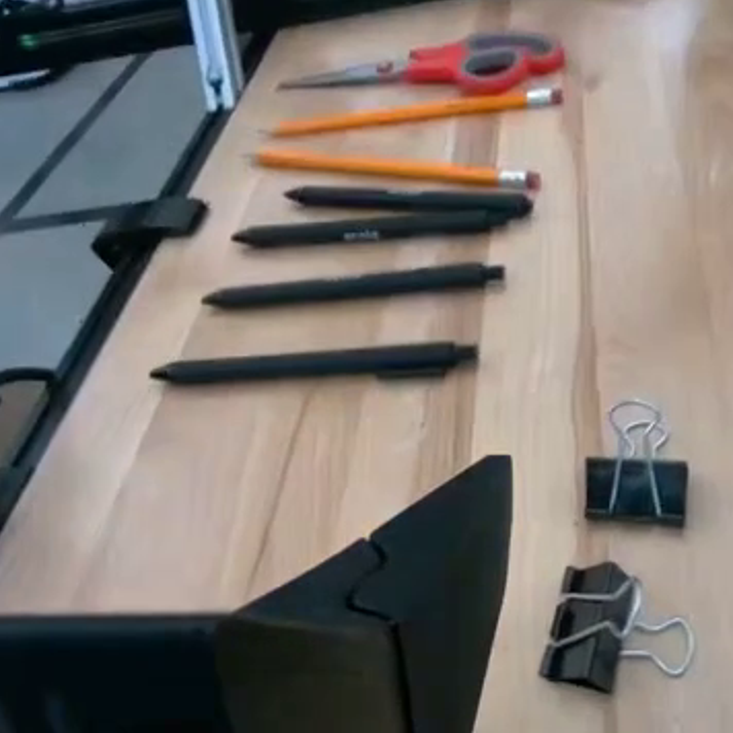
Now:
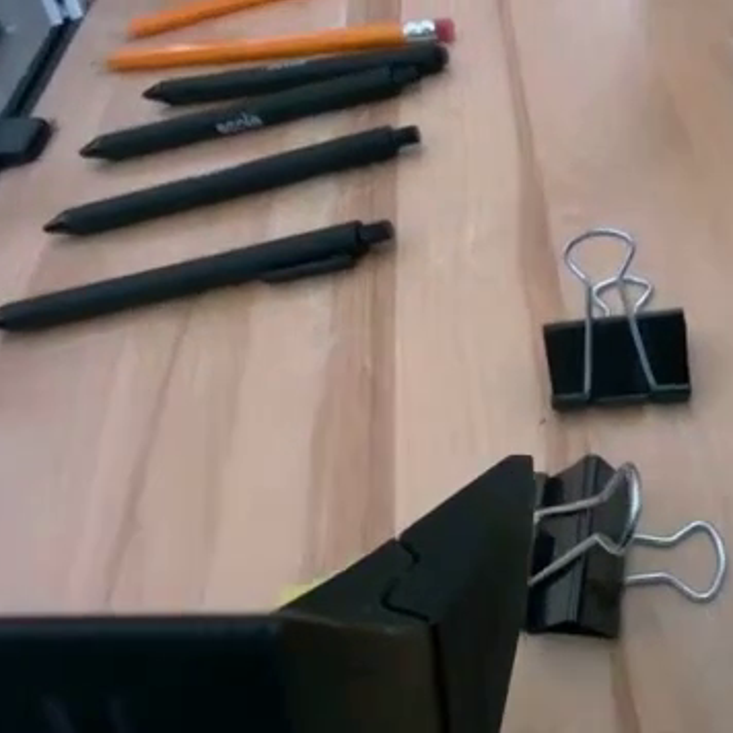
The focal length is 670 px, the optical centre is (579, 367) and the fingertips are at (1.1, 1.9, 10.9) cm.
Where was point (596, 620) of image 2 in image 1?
[599, 679]
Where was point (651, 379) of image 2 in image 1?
[658, 509]
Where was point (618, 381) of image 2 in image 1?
[634, 505]
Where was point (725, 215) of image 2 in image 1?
[730, 385]
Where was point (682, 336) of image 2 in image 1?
[684, 483]
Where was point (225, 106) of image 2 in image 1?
[350, 218]
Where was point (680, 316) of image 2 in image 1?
[684, 466]
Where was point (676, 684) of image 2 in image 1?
[649, 730]
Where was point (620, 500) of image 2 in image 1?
[627, 598]
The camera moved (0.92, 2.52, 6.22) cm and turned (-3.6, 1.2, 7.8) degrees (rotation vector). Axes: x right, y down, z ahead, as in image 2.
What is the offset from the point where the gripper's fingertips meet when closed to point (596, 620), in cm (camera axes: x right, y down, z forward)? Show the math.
In image 1: (599, 679)
Lens distortion: small
Without the rotation = (599, 679) rotated by (3.6, -1.2, -7.8) degrees = (623, 625)
Parallax in x = 623 − 596 = 27 px
Pixels from centre = 623 − 579 = 44 px
Depth = (focal length × move right − pixels from centre × move ahead) ÷ parallax = (670 × 0.92 − 44 × 6.22) ÷ 27 = (616.4 − 273.68) ÷ 27 = 342.72 ÷ 27 = 12.7 cm
Right of the camera = (x − centre x) × depth ÷ focal length = (596 − 579) × 12.7 ÷ 670 = 0.3 cm
Down from the camera = (y − centre y) × depth ÷ focal length = (620 − 367) × 12.7 ÷ 670 = 4.8 cm
Offset = (right, down, depth) − fingertips = (0.3, 4.8, 12.7) − (1.1, 1.9, 10.9) = (-0.8, 2.9, 1.8) cm
Between the fingers? no
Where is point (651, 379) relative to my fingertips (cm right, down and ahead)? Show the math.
In image 1: (658, 509)
Lens distortion: small
Without the rotation = (658, 509) rotated by (3.6, -1.2, -7.8) degrees = (659, 454)
Parallax in y = 454 − 379 = 75 px
Pixels from centre = 454 − 367 = 87 px
Depth = (focal length × move down − pixels from centre × move ahead) ÷ parallax = (670 × 2.52 − 87 × 6.22) ÷ 75 = (1688.4 − 541.14) ÷ 75 = 1147.26 ÷ 75 = 15.3 cm
Right of the camera = (x − centre x) × depth ÷ focal length = (651 − 579) × 15.3 ÷ 670 = 1.6 cm
Down from the camera = (y − centre y) × depth ÷ focal length = (379 − 367) × 15.3 ÷ 670 = 0.3 cm
Offset = (right, down, depth) − fingertips = (1.6, 0.3, 15.3) − (1.1, 1.9, 10.9) = (0.5, -1.6, 4.4) cm
Between the fingers? no
